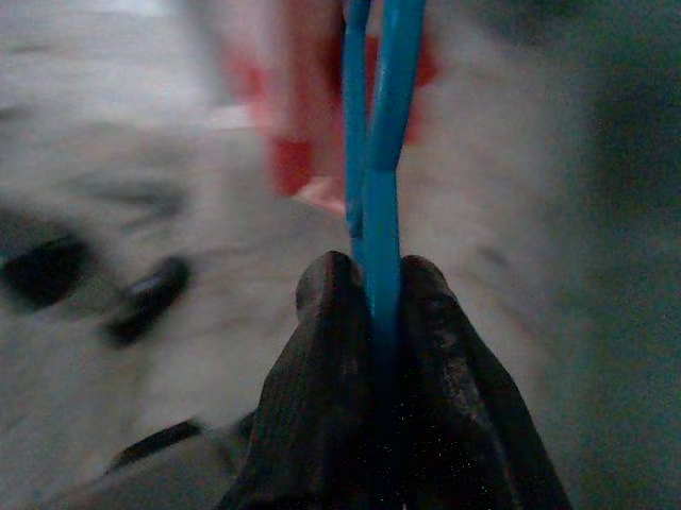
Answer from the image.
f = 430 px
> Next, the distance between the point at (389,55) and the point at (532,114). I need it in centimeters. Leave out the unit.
85.5
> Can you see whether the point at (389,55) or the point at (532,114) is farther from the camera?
point at (532,114)
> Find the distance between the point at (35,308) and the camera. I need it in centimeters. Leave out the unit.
39.4
